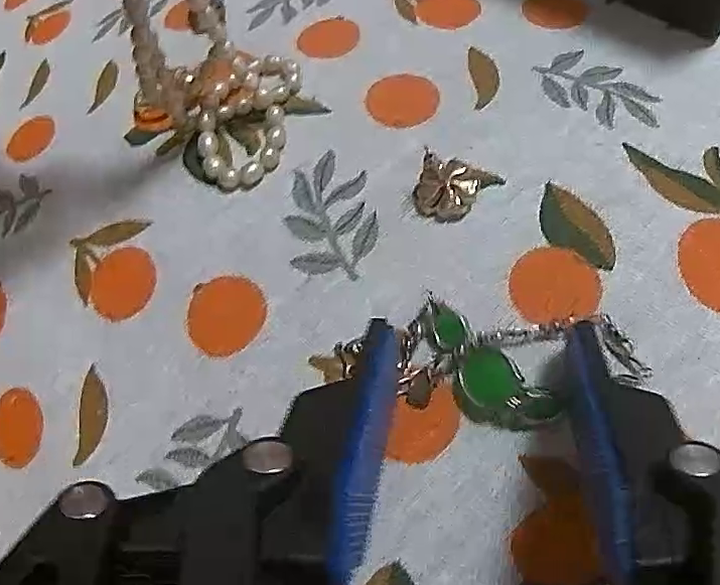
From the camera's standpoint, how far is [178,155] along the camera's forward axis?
0.174m

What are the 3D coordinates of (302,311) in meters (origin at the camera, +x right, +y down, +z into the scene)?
(-0.013, 0.005, 0.144)

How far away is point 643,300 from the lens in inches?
5.08

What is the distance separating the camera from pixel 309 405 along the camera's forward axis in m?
0.099

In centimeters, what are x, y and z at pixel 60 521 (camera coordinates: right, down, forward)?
(-4.0, 3.1, 7.1)

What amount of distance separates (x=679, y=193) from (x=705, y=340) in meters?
0.040

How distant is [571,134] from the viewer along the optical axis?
153 mm

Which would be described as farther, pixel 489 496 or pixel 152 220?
pixel 152 220

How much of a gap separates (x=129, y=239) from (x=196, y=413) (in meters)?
0.055

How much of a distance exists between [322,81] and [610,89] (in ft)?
0.279

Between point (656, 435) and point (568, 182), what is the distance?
8.0 centimetres

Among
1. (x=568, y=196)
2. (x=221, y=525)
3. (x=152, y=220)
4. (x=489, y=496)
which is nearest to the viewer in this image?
(x=221, y=525)

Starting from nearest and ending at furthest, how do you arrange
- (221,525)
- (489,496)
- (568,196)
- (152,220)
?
(221,525), (489,496), (568,196), (152,220)

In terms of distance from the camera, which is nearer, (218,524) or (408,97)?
(218,524)

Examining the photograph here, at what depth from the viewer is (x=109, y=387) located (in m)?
0.144

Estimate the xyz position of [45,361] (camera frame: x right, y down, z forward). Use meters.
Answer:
(-0.084, 0.021, 0.150)

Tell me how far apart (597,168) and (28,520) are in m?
0.169

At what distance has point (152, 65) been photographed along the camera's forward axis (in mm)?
151

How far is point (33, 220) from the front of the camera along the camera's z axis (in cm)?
17.3

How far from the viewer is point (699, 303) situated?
126 millimetres

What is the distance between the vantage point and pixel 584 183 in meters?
0.146

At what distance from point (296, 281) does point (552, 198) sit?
65 mm

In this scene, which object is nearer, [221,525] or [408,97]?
[221,525]
